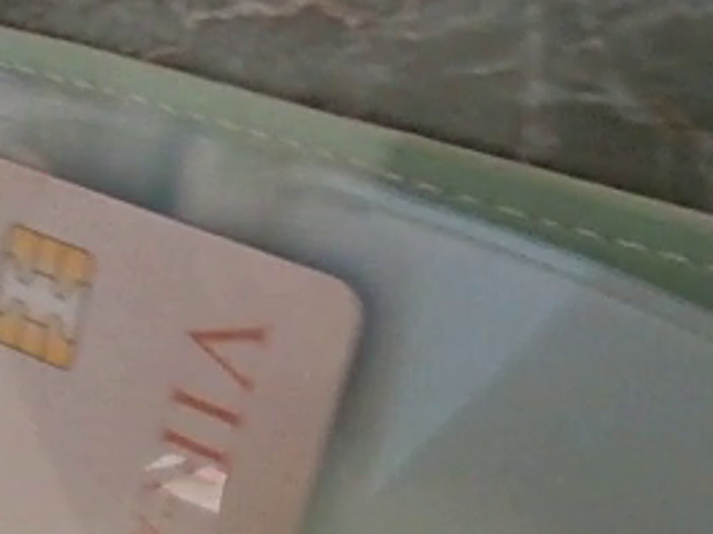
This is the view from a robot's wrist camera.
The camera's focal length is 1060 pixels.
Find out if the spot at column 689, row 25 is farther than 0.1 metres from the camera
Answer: No.
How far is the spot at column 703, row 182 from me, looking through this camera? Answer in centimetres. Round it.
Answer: 8 centimetres.
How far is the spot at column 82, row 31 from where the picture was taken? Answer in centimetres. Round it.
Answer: 10 centimetres.
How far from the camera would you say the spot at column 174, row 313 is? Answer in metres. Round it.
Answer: 0.09 metres.
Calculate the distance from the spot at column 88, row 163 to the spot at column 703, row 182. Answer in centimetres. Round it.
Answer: 5 centimetres.
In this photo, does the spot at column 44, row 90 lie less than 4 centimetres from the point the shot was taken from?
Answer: No.
